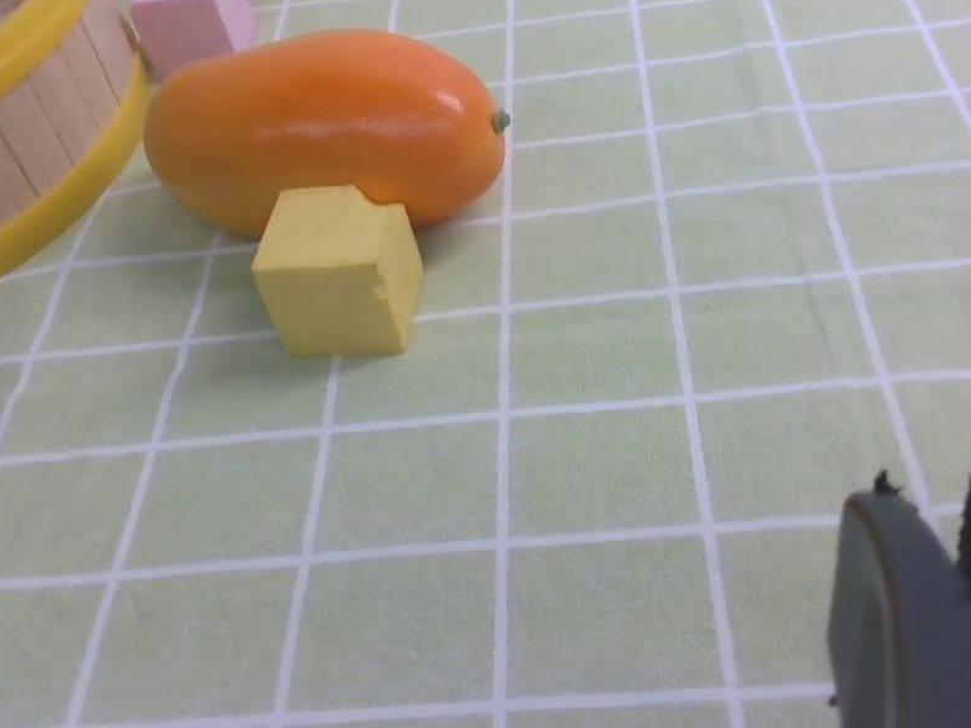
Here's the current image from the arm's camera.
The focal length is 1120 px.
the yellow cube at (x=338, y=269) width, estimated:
5.3 centimetres.
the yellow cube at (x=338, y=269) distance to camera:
30.7 centimetres.
